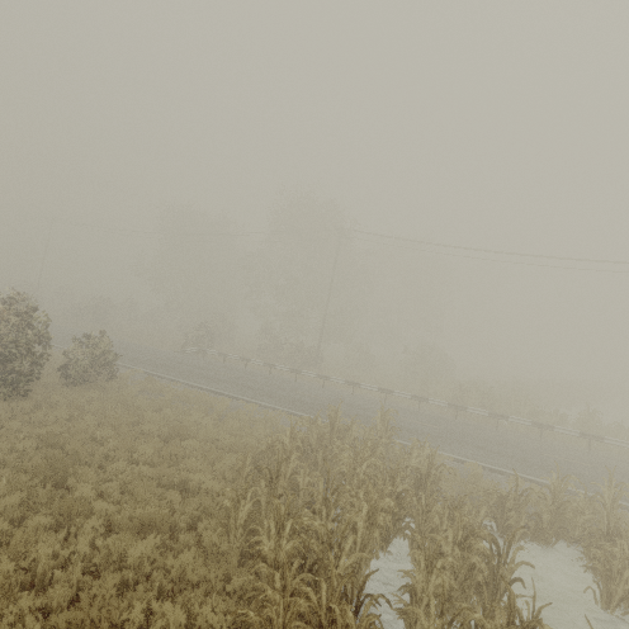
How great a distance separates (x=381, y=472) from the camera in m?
11.2

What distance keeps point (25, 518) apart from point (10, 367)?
759 centimetres

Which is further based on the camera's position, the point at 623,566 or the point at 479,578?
the point at 623,566

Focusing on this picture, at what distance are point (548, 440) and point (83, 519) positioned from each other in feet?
72.5

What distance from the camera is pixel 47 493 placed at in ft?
26.6

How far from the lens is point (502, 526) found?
11.1 metres

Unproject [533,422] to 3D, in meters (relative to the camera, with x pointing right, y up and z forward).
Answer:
(11.05, -5.46, 21.89)

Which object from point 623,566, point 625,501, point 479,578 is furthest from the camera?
point 625,501

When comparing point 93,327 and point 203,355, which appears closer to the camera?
point 203,355

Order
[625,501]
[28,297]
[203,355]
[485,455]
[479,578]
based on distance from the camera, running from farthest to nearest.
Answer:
[203,355] → [28,297] → [485,455] → [625,501] → [479,578]

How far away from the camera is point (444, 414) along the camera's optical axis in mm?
24790

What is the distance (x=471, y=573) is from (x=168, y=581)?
206 inches

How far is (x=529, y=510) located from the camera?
1260 cm

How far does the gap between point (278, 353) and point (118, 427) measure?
23.9m

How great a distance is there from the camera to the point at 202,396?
17364 mm

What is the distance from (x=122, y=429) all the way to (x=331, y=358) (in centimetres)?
3262

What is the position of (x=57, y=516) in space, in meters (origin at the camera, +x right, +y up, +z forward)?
(-5.02, -3.93, 7.88)

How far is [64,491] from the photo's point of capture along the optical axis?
29.2 feet

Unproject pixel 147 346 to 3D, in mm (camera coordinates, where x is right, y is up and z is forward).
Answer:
(-13452, -2570, 31977)

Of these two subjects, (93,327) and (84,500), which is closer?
(84,500)

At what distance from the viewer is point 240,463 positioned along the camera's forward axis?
33.4 feet
